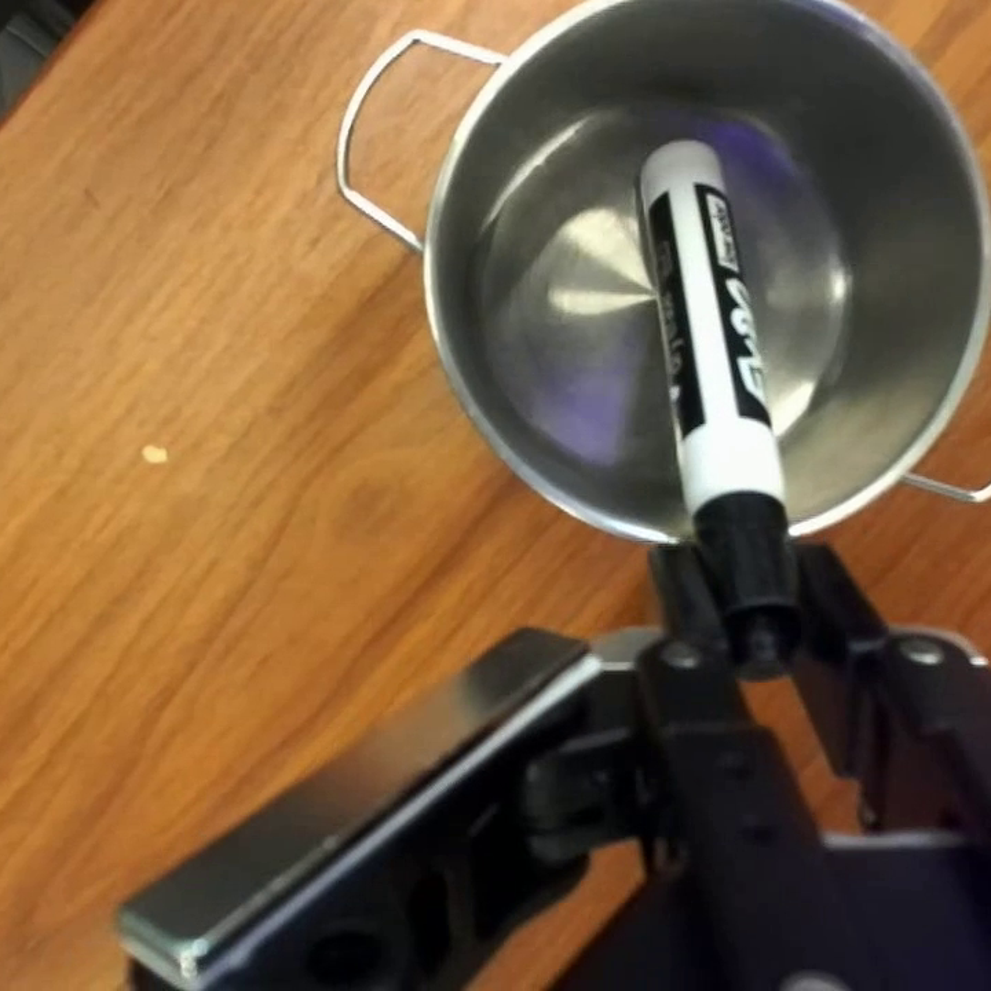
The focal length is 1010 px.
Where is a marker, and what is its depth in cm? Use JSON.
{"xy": [730, 463], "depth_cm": 16.0}
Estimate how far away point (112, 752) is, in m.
0.240
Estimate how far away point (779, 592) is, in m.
0.147
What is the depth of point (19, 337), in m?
0.230
